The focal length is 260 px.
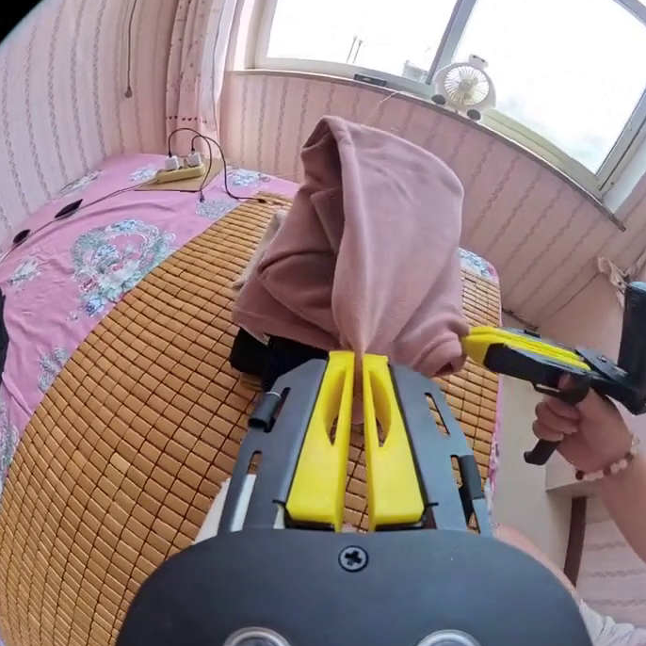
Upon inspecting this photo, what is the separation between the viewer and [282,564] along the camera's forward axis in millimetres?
41

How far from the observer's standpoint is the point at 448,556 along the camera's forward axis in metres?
0.038

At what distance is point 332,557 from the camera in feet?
0.138

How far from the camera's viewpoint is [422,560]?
0.038 m
